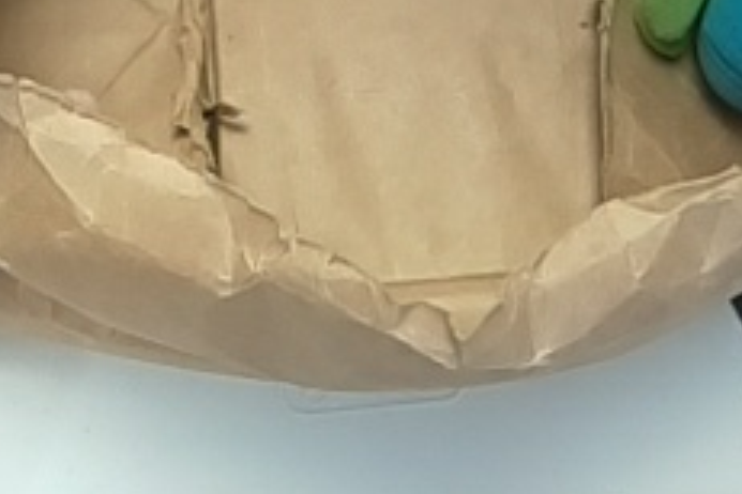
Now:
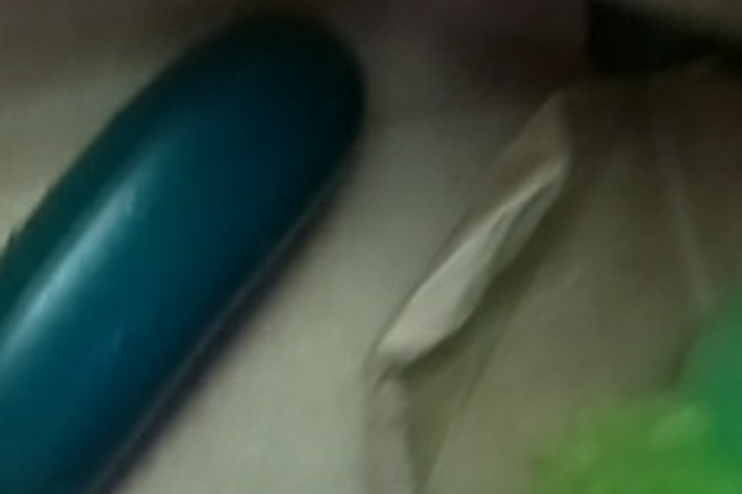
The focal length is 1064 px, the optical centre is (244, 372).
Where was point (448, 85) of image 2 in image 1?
out of view
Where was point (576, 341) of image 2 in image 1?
out of view
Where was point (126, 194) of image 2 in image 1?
out of view
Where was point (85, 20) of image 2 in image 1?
out of view
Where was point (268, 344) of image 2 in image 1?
out of view
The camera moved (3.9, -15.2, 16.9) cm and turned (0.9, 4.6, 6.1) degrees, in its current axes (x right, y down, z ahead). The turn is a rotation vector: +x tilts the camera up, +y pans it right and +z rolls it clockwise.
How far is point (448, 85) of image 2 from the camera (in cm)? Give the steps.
Match in image 1: out of view, so can't triangulate
Depth by eye ≈ 13.6 cm
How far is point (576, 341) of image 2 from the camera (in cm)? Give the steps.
Match in image 1: out of view, so can't triangulate
Depth by eye ≈ 12.8 cm
